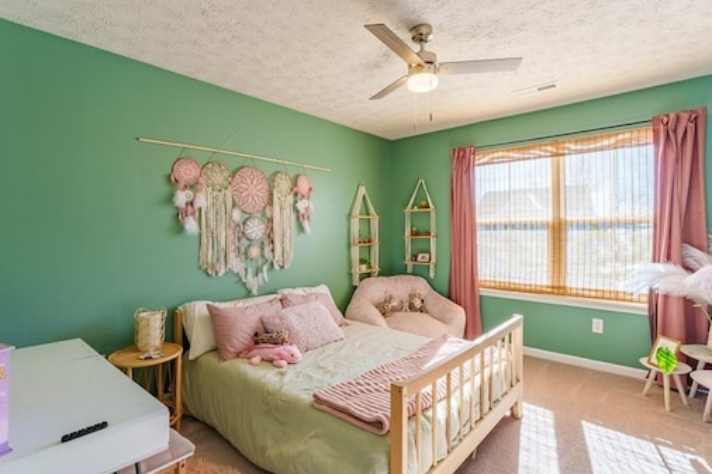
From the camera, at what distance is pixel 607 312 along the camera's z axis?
3277 mm

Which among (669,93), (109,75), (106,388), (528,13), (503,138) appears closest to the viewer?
(106,388)

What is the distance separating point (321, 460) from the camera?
63.3 inches

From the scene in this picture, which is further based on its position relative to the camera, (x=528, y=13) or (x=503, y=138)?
(x=503, y=138)

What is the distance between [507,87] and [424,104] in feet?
2.52

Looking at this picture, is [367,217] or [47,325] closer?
[47,325]

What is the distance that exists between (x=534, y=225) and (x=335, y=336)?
244 centimetres

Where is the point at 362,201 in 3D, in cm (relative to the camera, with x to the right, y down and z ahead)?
(8, -44, 434)

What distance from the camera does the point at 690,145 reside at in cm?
277

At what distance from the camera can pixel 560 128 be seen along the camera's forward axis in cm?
346

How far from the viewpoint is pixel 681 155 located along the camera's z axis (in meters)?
2.82

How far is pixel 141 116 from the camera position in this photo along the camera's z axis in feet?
8.31

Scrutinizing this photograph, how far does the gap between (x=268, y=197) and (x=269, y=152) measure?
0.44 m

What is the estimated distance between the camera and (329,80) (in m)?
2.84

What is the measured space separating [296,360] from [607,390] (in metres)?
2.65

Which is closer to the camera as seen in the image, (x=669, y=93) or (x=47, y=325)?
(x=47, y=325)

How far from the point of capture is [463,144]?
412 centimetres

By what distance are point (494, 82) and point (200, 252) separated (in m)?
2.82

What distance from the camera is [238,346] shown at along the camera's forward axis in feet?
8.08

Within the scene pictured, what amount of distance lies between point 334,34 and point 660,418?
3.49 m

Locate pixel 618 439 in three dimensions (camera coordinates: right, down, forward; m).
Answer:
(1.72, 1.33, 2.25)

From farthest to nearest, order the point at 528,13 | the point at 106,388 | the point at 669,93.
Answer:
the point at 669,93
the point at 528,13
the point at 106,388

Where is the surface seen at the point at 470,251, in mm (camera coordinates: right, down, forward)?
(1335, 164, 3992)
